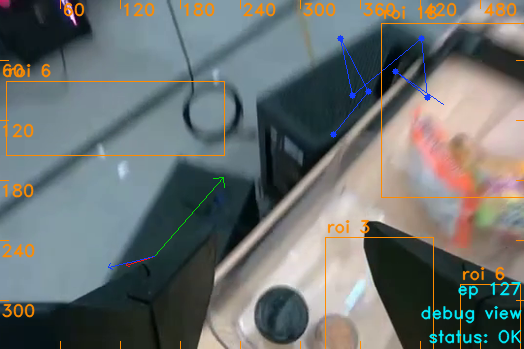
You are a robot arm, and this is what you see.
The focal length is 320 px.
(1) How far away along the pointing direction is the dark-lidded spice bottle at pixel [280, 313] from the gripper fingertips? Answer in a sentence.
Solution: Ignoring sideways offset, the dark-lidded spice bottle at pixel [280, 313] is ahead of the fingertips along the approach axis by 10.1 centimeters.
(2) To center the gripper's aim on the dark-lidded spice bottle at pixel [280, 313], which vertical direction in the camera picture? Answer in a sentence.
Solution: Per the wrist feed, pointing the jaws at the dark-lidded spice bottle at pixel [280, 313] needs a move down.
